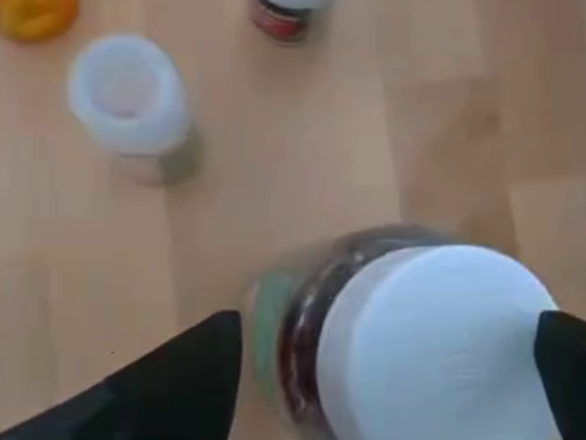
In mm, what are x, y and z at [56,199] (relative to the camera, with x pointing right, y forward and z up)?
(-85, 205, 7)

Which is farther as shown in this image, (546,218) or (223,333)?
(546,218)

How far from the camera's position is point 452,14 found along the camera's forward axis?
0.231m

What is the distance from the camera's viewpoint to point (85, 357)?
0.196m

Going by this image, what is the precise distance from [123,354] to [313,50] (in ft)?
0.447

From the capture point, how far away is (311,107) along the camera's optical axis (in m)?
0.219

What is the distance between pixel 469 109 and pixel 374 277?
147 mm

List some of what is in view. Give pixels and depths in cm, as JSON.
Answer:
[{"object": "white cap", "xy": [518, 345], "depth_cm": 10.1}]

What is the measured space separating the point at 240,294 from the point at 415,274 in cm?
11.4

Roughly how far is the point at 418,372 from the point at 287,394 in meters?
0.035

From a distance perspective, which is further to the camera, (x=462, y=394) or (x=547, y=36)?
(x=547, y=36)

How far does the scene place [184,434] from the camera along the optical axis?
0.276 feet

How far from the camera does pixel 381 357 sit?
0.313 ft

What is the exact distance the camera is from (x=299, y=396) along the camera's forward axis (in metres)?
0.114

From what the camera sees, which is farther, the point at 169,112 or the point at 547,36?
the point at 547,36

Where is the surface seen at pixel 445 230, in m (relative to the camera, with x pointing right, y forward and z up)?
(0.060, 0.214, -0.004)

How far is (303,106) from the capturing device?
218 millimetres

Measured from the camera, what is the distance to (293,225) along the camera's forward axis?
0.210 m
